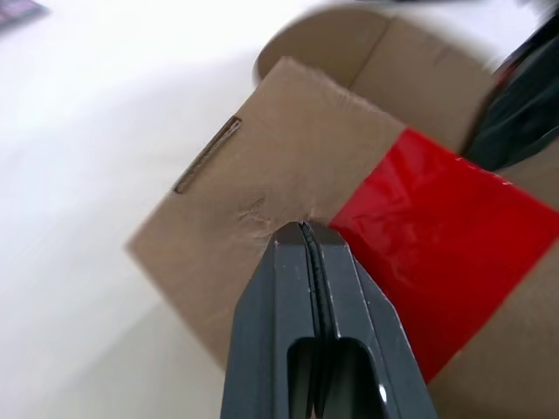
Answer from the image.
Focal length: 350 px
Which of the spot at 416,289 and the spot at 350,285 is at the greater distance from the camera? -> spot at 416,289
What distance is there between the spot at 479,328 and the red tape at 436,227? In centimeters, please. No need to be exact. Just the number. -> 3
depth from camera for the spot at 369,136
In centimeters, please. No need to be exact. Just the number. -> 10
